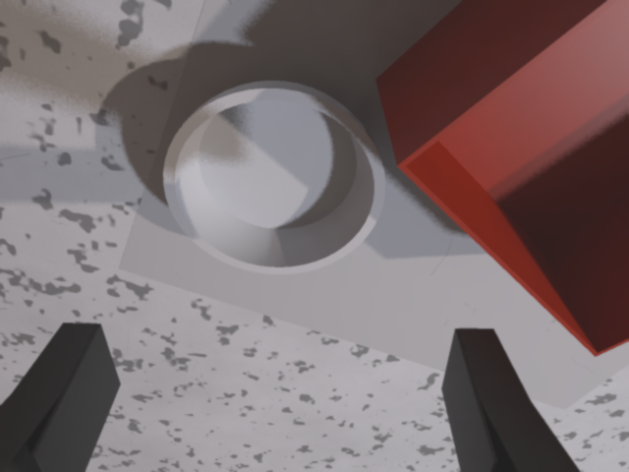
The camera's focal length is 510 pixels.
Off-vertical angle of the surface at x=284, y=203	90°
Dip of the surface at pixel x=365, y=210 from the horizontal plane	79°
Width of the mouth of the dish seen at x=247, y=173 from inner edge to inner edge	0.069 metres
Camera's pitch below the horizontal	51°
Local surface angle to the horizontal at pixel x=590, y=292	90°
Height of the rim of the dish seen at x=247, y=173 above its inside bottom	0.018 metres
